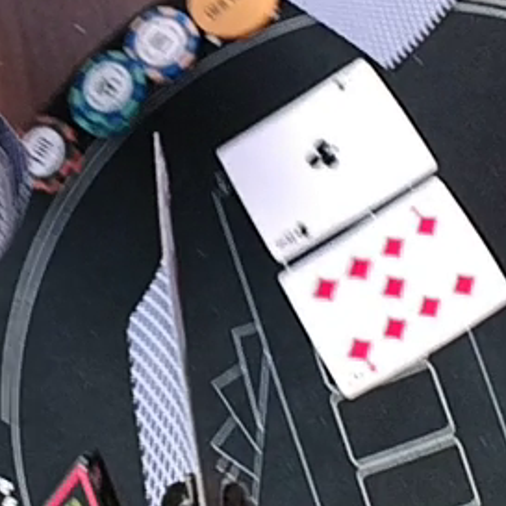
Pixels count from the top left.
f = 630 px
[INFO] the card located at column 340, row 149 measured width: 8.5 cm
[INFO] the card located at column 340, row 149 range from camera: 28.4 cm
